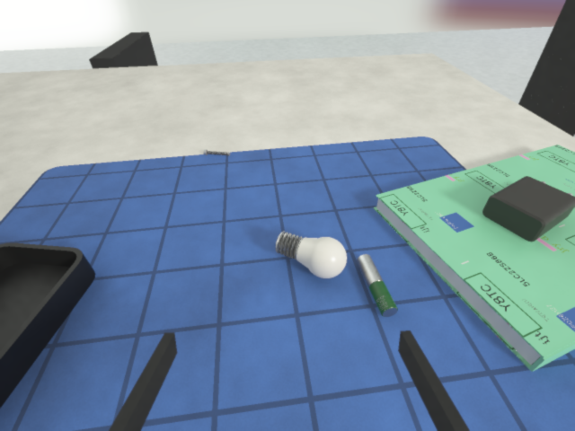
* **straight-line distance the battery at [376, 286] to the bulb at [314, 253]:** 4 centimeters
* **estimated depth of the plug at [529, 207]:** 21 centimeters
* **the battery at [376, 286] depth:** 20 centimeters
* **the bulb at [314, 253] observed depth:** 20 centimeters
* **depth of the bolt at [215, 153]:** 35 centimeters
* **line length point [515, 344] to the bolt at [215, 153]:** 30 centimeters
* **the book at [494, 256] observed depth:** 21 centimeters
